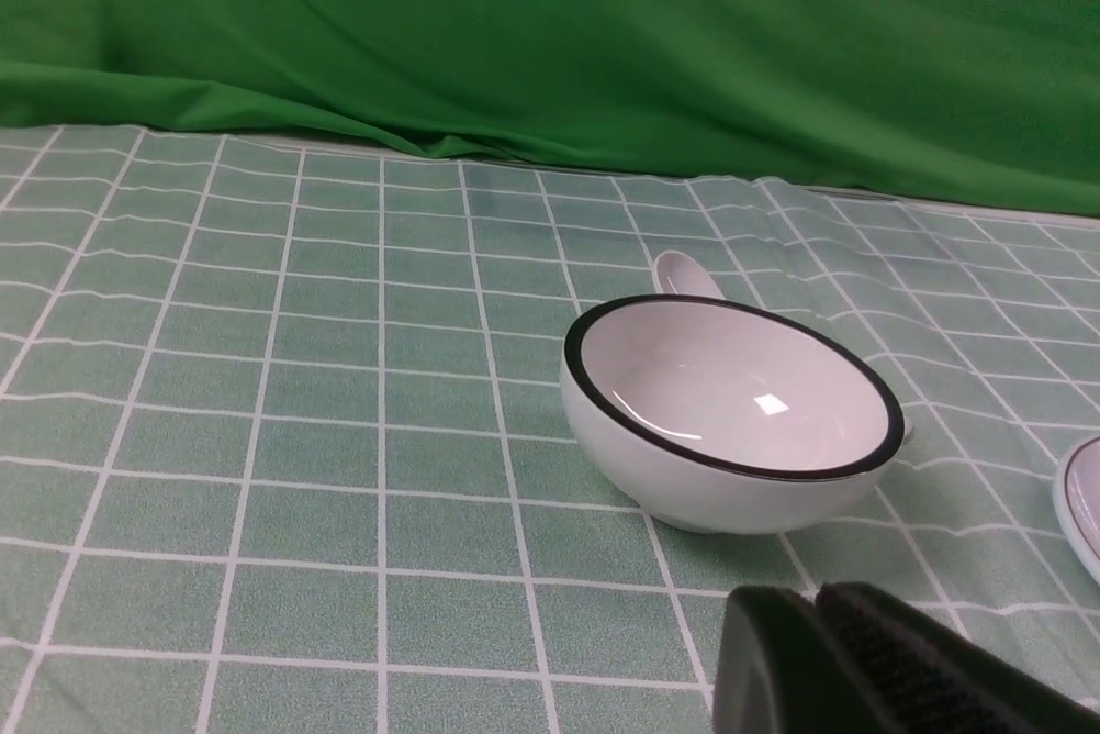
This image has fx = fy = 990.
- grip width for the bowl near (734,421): 111 mm
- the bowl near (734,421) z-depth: 365 mm
